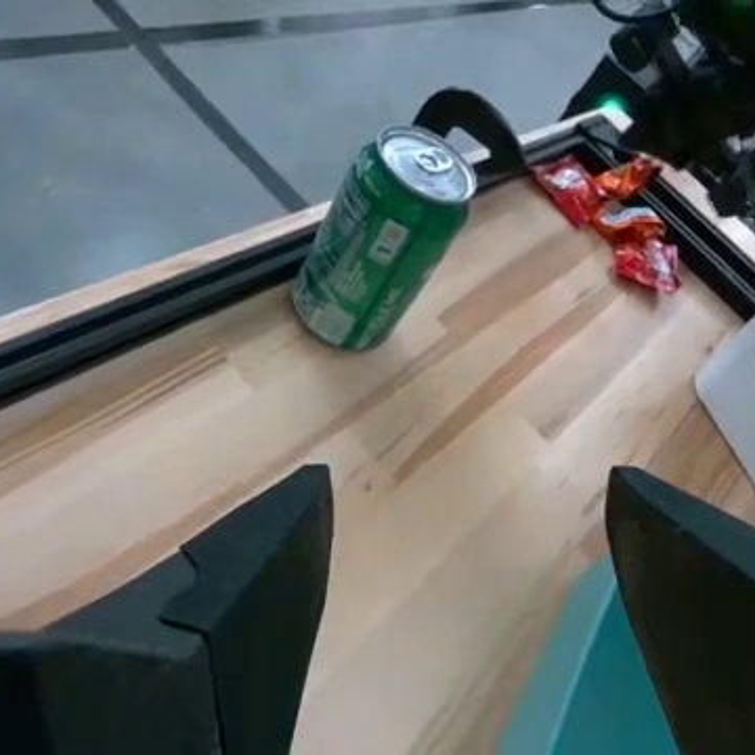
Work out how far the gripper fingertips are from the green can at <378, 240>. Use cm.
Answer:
about 24.6 centimetres
